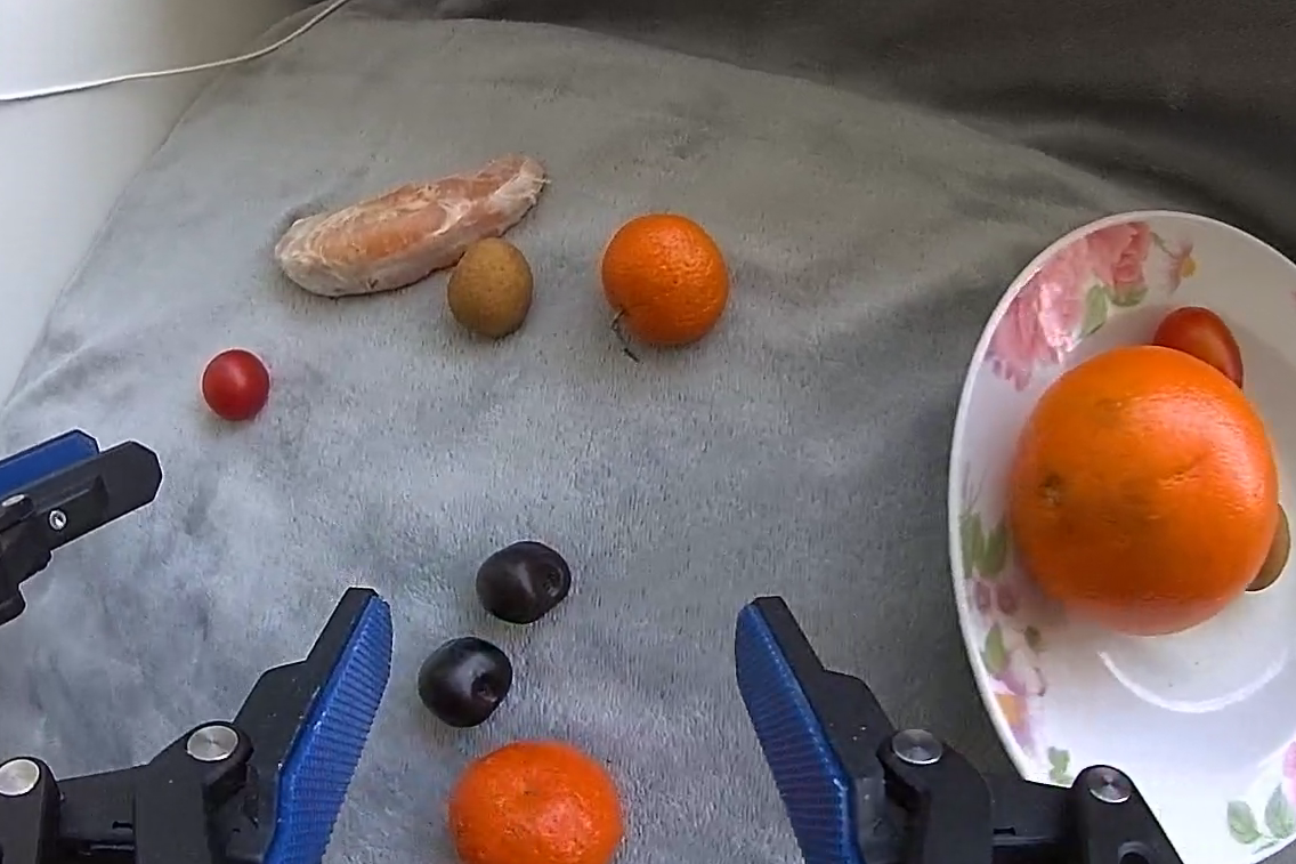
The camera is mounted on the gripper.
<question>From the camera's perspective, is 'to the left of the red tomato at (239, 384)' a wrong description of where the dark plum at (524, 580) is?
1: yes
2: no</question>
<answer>1</answer>
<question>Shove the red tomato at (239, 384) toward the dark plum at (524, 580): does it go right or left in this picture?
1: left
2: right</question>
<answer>2</answer>
